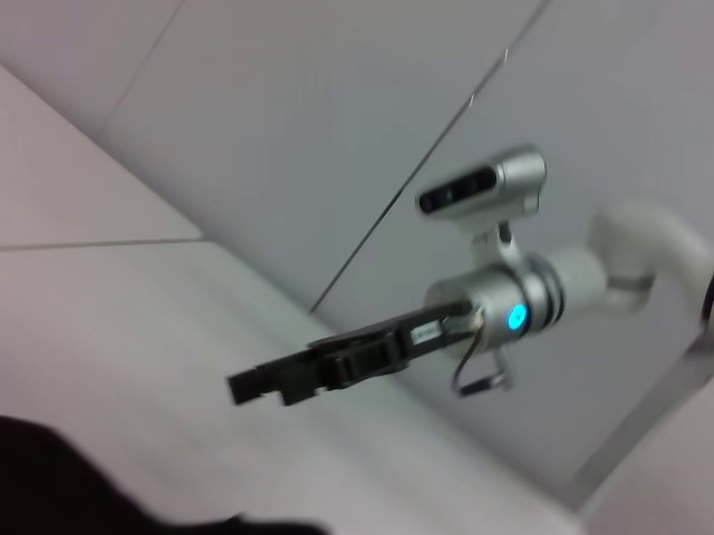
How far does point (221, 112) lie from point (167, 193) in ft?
0.429

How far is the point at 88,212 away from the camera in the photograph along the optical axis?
27.50 inches

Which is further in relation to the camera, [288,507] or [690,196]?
[690,196]

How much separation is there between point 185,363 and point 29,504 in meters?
0.233

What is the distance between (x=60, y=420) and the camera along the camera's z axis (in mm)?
405

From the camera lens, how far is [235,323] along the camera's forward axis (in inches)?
26.99

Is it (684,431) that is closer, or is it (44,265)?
(44,265)

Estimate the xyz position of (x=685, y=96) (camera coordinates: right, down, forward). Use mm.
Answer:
(366, -191, 748)

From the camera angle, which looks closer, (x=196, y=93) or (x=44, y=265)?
(x=44, y=265)

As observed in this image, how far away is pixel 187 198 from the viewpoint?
89.8cm

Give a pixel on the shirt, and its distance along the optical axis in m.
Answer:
(68,489), 0.348 m

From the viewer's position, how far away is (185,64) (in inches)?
34.28

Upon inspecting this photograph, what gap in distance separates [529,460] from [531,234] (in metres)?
0.279

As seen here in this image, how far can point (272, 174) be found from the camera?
2.846 ft

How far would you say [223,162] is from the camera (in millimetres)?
879

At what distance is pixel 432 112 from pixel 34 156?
1.473 ft

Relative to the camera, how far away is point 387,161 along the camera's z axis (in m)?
0.834

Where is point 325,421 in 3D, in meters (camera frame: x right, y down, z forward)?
(-0.022, 0.137, 0.618)
